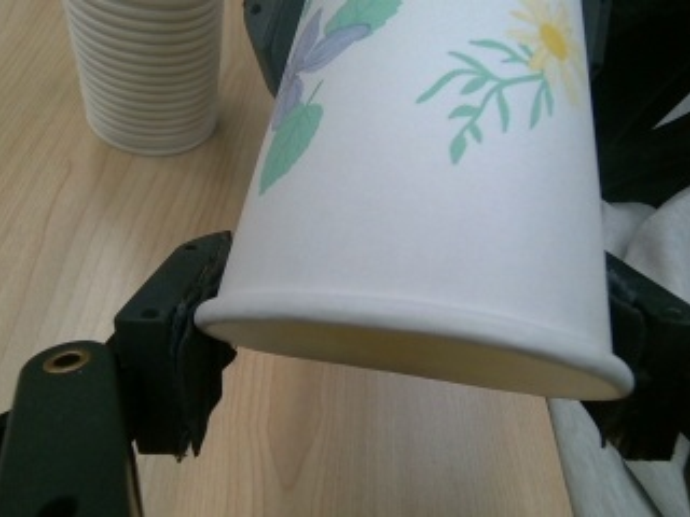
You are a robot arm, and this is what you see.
Please tell me the depth of the surface at (54, 70) as seen from the camera. [mm]
~279 mm
Does the surface at (3, 119) sit beyond the 400 mm mark from the camera? (Y/N)
N
Camera distance of the surface at (238, 360)? [mm]
~205 mm
depth from camera for the surface at (1, 197)
[mm]
~221 mm
Tell me the distance from the viewpoint to the surface at (520, 429). [mm]
~220 mm
How much more depth does the surface at (576, 494) have than the surface at (167, 442)? [mm]
~139 mm
